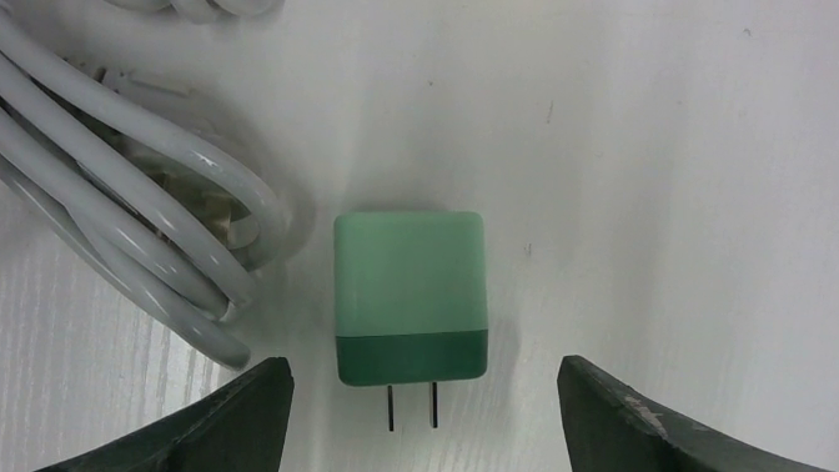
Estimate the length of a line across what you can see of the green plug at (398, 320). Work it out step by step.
True size ≈ 4.0 cm
Opposite edges: (336, 320), (487, 320)
Size in pixels = 487 − 336 = 151 px
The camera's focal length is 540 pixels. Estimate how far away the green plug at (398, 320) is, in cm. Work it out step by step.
Depth = focal length × true size / size in pixels = 540 × 4.0 / 151 = 14.3 cm
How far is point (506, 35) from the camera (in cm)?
16.5
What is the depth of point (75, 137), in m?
0.115
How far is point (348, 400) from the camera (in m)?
0.166
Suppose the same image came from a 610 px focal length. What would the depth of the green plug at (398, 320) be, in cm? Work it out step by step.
Depth = focal length × true size / size in pixels = 610 × 4.0 / 151 = 16.2 cm
